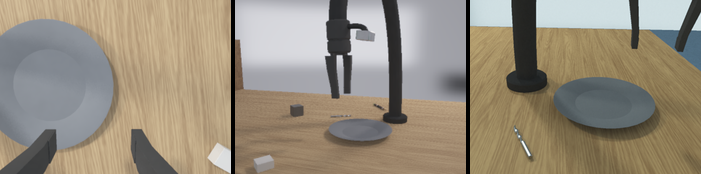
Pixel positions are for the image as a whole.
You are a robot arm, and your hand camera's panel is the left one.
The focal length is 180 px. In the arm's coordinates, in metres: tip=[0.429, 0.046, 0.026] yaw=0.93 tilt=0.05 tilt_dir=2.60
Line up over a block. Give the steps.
Block: at (224, 158)
Going straight down, the gripper lands at: (99, 103)
Error right in the picture ≈ 0.196 m
Error up in the picture ≈ -0.085 m
Picture right, in the arm's axes = (cos(yaw), sin(yaw)) = (cos(0.93), sin(0.93)) = (0.598, 0.802)
Picture up, in the arm's axes = (-sin(yaw), cos(yaw)) = (-0.802, 0.598)
Move = error right × picture right + error up × picture up = 0.196 × (0.598, 0.802) + (-0.085) × (-0.802, 0.598) = (0.185, 0.106) m
Goal = tip + move = (0.429, 0.046) + (0.185, 0.106) = (0.614, 0.152) m
Length of the move = √(0.185² + 0.106²) = 0.213 m
Lined up before moving (within 0.02 m)? 0.213 ≥ 0.02, so no
